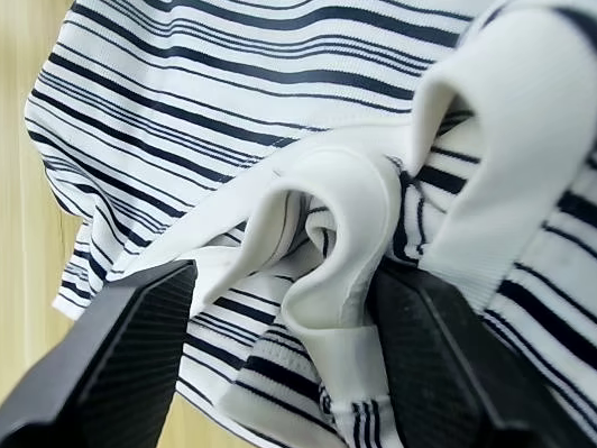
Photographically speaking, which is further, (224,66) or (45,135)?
(45,135)

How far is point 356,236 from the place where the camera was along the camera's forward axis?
8.0cm

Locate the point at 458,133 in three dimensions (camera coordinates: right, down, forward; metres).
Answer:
(0.036, -0.020, 0.078)

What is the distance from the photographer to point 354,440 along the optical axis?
7.8cm

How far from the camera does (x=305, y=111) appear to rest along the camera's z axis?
118 mm

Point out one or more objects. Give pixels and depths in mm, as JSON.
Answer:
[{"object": "T-shirt", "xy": [268, 55], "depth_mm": 125}]

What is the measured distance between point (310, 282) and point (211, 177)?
0.065 m

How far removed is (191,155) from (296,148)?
5.0cm

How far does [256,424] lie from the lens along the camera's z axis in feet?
0.296

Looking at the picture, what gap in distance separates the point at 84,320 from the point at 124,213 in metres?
0.099

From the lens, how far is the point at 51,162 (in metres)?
0.177

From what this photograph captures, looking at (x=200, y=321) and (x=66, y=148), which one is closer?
(x=200, y=321)

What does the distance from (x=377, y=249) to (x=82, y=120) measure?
0.159m

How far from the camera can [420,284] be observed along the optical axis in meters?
0.072

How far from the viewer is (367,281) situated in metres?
0.083

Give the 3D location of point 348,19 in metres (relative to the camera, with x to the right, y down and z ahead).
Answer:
(0.015, -0.061, 0.108)

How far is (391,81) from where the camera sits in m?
0.100

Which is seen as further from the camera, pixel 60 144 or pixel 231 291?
pixel 60 144
